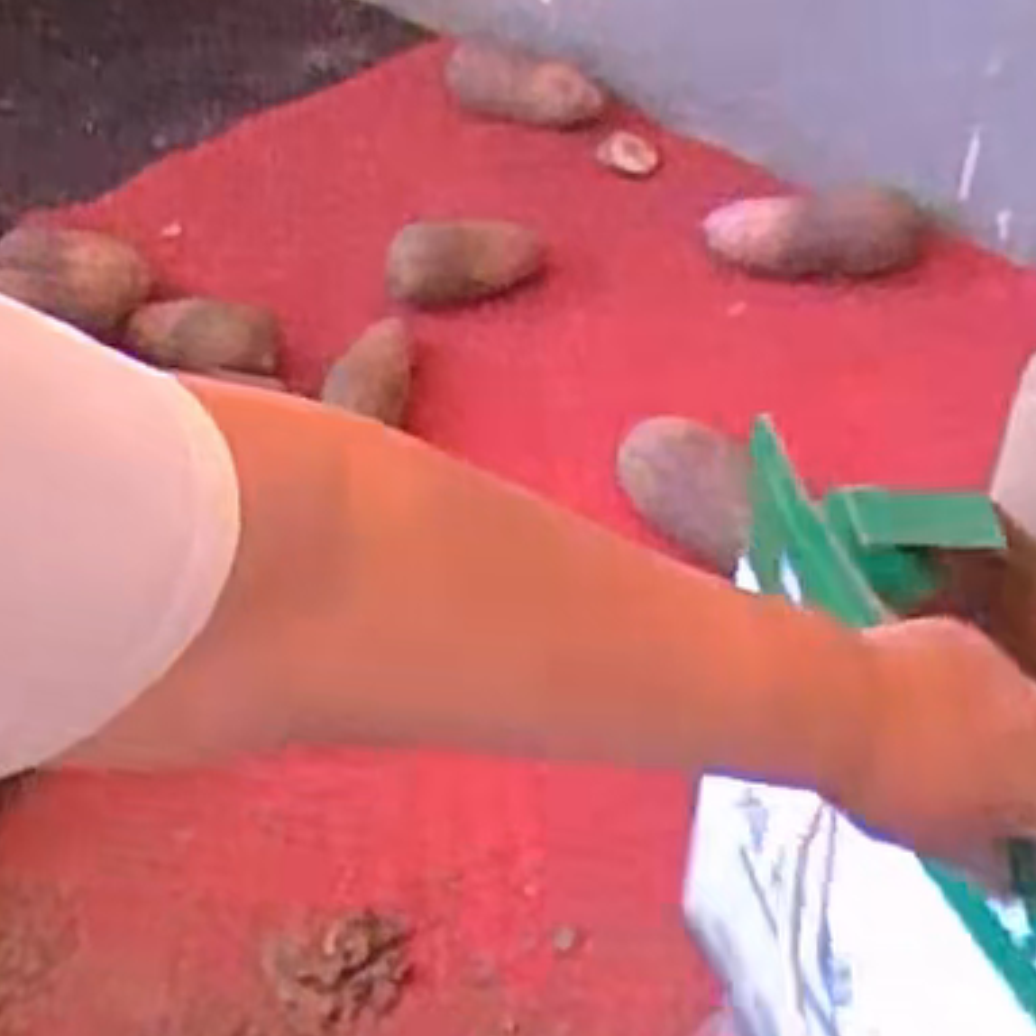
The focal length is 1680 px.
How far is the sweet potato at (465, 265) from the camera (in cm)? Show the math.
Edge pixels: (385, 268), (546, 260)
Physical span ≈ 13.3 cm
Apparent span = √((546 − 385)² + (268 − 260)²) = 161 px
Distance = focal length × physical span ÷ apparent span = 1680 × 13.3 ÷ 161 = 138.8 cm
